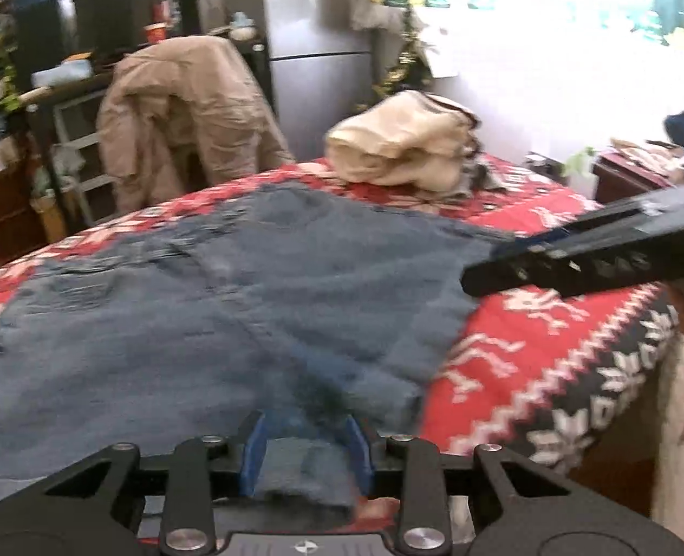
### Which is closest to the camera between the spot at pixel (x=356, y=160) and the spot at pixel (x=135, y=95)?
spot at pixel (x=356, y=160)

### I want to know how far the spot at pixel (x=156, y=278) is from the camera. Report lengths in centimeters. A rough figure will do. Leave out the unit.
35

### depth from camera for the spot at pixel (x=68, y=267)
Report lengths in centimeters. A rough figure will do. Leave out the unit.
37

